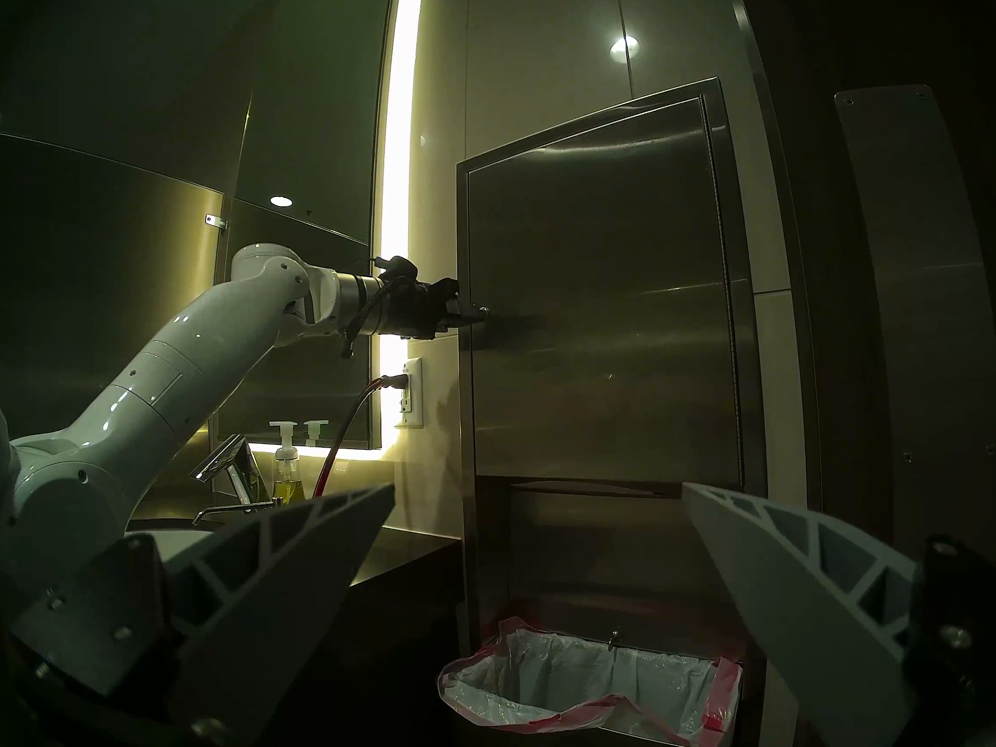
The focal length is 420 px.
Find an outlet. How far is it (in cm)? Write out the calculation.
Position in the image: (412, 395)
Opposite edges: (409, 428), (410, 358)
Apparent size = √((410 - 409)² + (428 - 358)²) = 70 px
True size ≈ 11.9 cm
Distance = focal length · true size / apparent size = 420 · 11.9 / 70 = 71.4 cm
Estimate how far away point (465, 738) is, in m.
0.51
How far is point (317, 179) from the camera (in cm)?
83.8
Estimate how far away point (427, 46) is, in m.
0.78
